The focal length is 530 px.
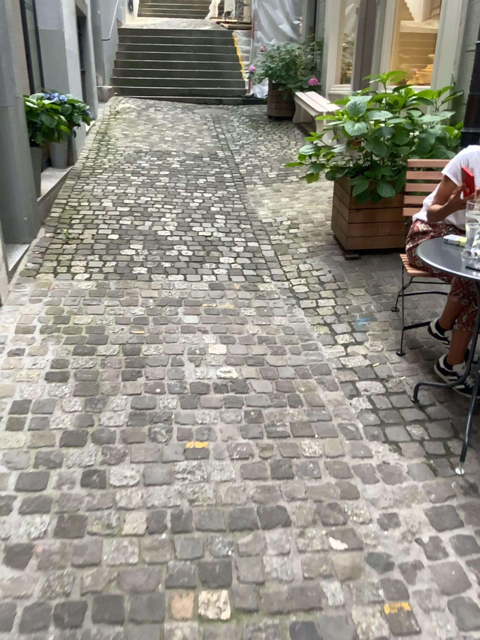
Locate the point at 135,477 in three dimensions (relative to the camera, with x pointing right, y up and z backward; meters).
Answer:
(-0.37, -0.58, -1.88)

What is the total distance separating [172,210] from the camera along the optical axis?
4.58 m

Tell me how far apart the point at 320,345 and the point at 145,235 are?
1.89 metres

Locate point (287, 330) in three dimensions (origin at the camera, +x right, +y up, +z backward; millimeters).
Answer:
(265, -93, -2891)

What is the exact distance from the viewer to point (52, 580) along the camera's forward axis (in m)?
1.51

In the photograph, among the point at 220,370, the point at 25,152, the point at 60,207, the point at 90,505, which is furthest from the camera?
the point at 60,207

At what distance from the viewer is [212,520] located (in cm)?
174

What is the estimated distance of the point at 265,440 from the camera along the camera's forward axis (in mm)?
2107

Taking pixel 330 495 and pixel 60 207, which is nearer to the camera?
pixel 330 495

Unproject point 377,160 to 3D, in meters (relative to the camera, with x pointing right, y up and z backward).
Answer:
(0.87, 0.96, -3.32)

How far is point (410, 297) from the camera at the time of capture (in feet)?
10.4

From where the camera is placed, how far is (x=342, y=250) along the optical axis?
3732 millimetres

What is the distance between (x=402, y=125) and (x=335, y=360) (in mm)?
1661

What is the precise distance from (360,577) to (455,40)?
3.31m

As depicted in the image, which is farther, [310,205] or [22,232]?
[310,205]

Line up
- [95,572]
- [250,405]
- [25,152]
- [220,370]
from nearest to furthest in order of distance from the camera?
[95,572] < [250,405] < [220,370] < [25,152]

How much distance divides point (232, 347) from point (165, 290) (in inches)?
30.2

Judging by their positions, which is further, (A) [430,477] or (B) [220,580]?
(A) [430,477]

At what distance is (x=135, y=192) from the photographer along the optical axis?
4961mm

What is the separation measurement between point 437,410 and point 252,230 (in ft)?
7.67

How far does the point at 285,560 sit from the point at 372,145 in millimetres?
2518

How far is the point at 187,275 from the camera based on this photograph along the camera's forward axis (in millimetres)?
3467

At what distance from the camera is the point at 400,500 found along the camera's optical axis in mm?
1878
